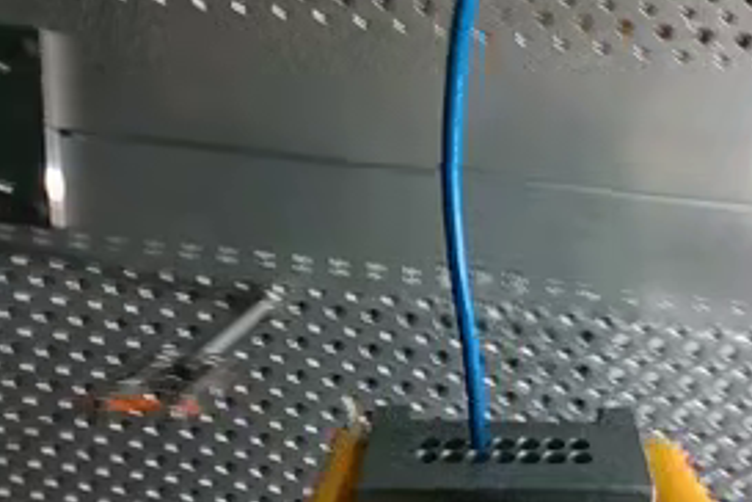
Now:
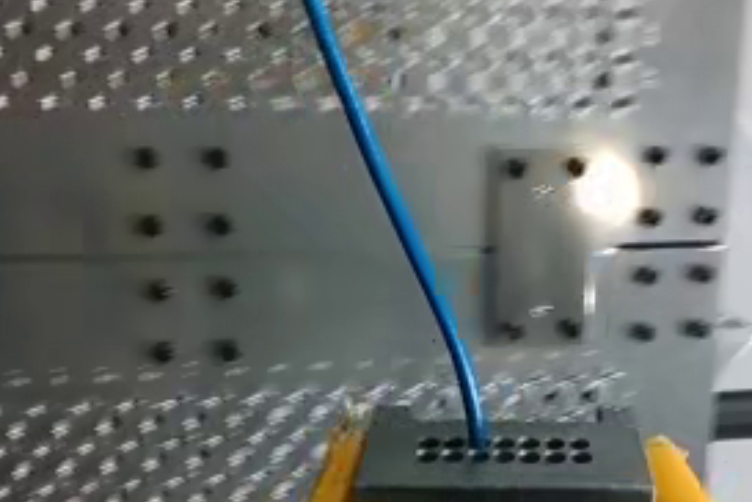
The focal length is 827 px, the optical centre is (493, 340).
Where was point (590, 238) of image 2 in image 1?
out of view
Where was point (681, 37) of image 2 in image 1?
out of view
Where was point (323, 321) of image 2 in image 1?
out of view
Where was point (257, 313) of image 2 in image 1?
out of view
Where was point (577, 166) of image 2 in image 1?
out of view
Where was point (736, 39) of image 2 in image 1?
out of view
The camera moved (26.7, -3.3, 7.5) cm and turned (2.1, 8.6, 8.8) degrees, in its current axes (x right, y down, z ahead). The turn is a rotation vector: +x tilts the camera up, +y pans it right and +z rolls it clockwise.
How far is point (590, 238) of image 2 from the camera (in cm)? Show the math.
In image 1: out of view, so can't triangulate
Depth ≈ 41.9 cm
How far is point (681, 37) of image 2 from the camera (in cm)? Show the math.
In image 1: out of view, so can't triangulate
Depth ≈ 40.6 cm
